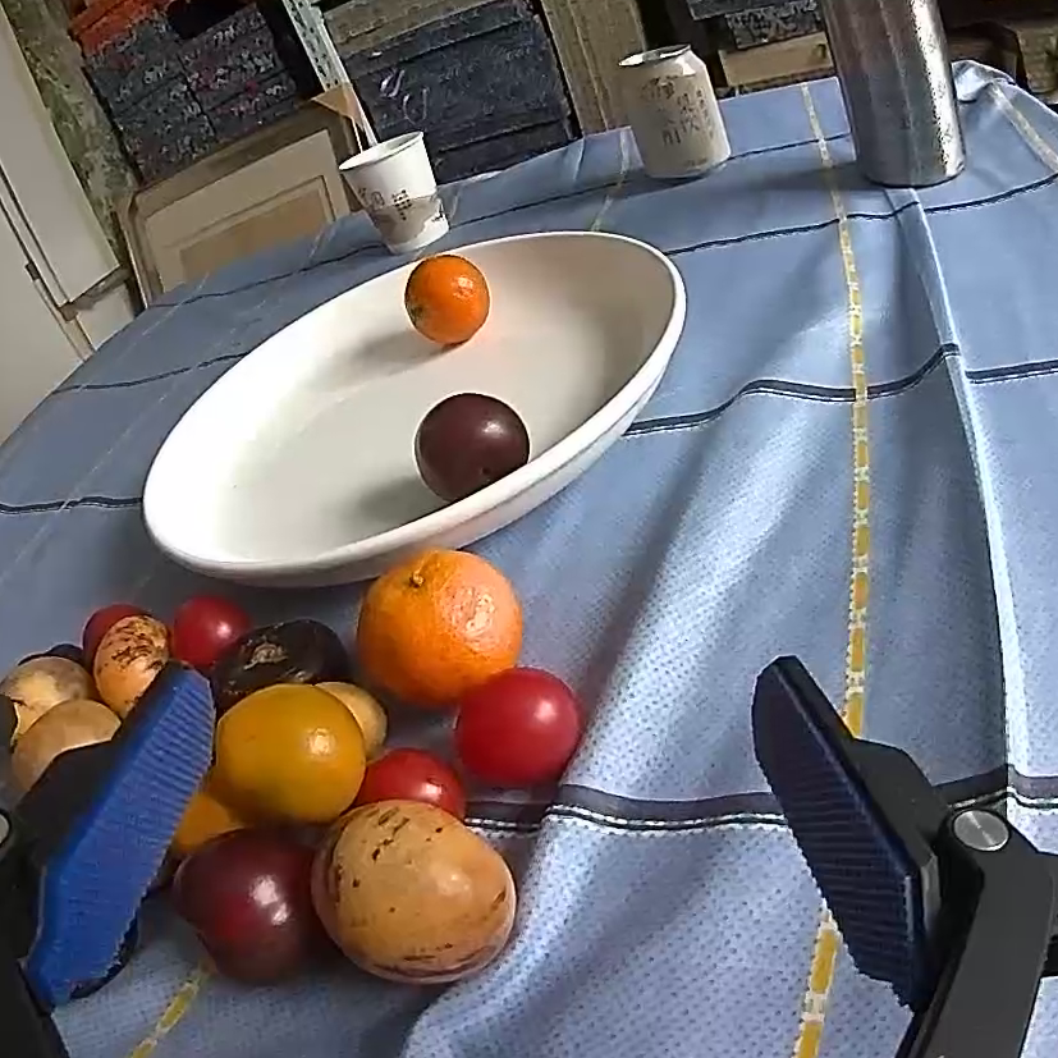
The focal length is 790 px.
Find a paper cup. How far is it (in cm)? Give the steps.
Position in the image: (399, 191)
Opposite edges: (361, 208), (436, 183)
Apparent size = √((436 − 361)² + (208 − 183)²) = 79 px
Real size ≈ 6.2 cm
Depth = focal length × real size ÷ apparent size = 790 × 6.2 ÷ 79 = 62.0 cm
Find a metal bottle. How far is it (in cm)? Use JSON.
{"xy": [879, 9], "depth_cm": 33.6}
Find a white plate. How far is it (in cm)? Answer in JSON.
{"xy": [278, 470], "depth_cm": 37.0}
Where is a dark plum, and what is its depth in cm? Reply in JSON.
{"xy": [472, 444], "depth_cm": 26.7}
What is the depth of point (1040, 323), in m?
0.25
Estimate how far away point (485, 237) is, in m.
0.57
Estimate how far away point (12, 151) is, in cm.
139.8
